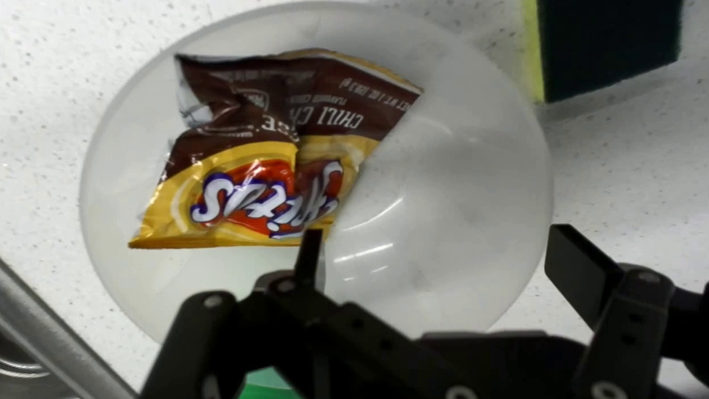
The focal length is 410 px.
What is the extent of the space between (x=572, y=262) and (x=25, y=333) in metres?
0.373

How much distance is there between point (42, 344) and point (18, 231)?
0.109 metres

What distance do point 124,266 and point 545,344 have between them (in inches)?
6.82

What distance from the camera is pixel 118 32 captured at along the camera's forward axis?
20.9cm

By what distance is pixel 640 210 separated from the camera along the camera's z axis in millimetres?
295

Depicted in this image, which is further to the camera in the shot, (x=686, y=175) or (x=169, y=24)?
(x=686, y=175)

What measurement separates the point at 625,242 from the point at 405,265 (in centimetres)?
17.9

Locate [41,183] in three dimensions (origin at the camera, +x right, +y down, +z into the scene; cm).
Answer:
(-18.8, -1.0, 25.0)

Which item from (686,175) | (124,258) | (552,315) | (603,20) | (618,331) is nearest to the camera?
(618,331)

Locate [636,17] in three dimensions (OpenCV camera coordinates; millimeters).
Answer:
(142, -92, 206)

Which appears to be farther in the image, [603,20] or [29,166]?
[29,166]

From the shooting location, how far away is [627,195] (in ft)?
0.941

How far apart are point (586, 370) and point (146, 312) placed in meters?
0.191

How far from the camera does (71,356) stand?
330 mm

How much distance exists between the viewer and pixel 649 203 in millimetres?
292

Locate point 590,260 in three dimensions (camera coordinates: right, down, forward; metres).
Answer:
(0.073, 0.019, 0.128)

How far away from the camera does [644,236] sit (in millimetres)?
308

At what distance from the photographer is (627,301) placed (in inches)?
3.73

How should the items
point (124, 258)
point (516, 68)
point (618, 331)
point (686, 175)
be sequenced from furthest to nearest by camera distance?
1. point (686, 175)
2. point (516, 68)
3. point (124, 258)
4. point (618, 331)

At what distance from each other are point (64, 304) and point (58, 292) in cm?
1.2

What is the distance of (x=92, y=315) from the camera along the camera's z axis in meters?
0.310

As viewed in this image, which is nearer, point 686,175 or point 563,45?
point 563,45

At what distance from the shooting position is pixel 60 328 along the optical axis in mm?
313
